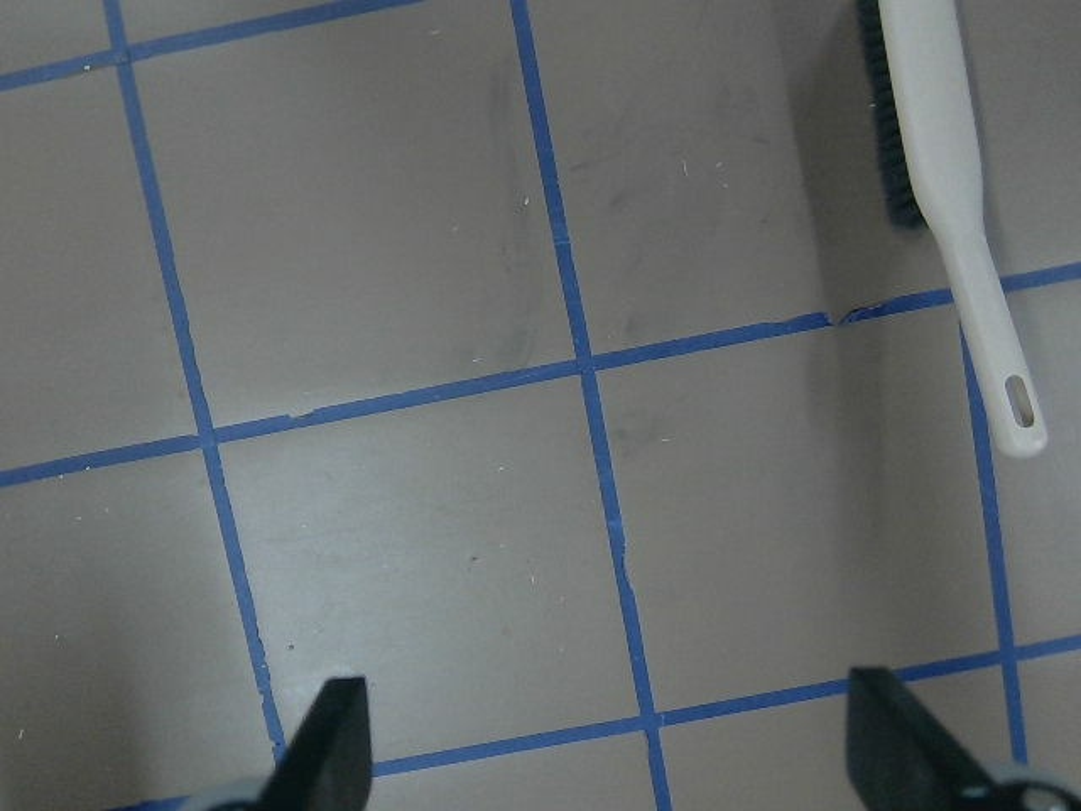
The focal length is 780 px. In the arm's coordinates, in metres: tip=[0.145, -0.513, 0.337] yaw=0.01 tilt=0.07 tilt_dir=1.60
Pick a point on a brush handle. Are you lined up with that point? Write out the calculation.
Brush handle: pixel (1015, 418)
Where the gripper would land: (569, 478)
Offset right in the picture ≈ 0.231 m
Offset up in the picture ≈ 0.038 m
Picture right, in the arm's axes = (cos(yaw), sin(yaw)) = (cos(0.01), sin(0.01)) = (1.000, 0.010)
Picture up, in the arm's axes = (-sin(yaw), cos(yaw)) = (-0.010, 1.000)
Move = offset right × picture right + offset up × picture up = 0.231 × (1.000, 0.010) + 0.038 × (-0.010, 1.000) = (0.231, 0.040) m
Goal = tip + move = (0.145, -0.513) + (0.231, 0.040) = (0.376, -0.473) m
Length of the move = √(0.231² + 0.040²) = 0.234 m
Lined up (within 0.02 m)? 0.234 ≥ 0.02, so no
